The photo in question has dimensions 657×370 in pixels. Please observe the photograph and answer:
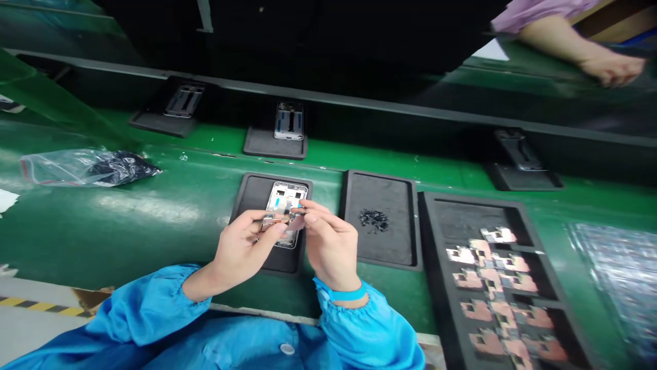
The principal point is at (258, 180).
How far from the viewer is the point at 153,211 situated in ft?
1.149

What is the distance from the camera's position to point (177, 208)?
13.99 inches

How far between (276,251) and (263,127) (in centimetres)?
38.9

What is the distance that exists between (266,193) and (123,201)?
0.320 m

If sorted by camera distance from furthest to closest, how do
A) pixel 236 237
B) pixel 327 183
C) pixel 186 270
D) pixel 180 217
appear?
pixel 327 183 → pixel 180 217 → pixel 186 270 → pixel 236 237

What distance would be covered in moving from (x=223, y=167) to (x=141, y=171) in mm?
177

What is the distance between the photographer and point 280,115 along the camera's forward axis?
0.441 meters

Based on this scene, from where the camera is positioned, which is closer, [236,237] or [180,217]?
[236,237]

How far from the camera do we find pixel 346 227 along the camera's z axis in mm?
231

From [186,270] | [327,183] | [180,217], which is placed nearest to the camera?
[186,270]

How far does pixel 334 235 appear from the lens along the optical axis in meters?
0.203

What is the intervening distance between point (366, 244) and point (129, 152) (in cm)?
56.7

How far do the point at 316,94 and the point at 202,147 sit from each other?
404 millimetres

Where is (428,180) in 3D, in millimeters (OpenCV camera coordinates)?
(446, 0, 421)

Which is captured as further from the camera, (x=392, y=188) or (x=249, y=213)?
(x=392, y=188)

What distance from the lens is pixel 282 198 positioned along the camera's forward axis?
13.76 inches

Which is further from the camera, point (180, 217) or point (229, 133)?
point (229, 133)

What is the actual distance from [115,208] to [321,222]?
0.419 meters

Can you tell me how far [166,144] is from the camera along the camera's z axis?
40.4cm

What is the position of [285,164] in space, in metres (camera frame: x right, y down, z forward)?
(0.067, -0.053, 0.397)

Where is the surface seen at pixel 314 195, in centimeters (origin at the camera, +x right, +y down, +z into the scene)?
(13.1, 4.5, 37.6)

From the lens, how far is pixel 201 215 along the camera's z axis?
0.349 meters

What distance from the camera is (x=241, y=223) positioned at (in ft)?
0.654
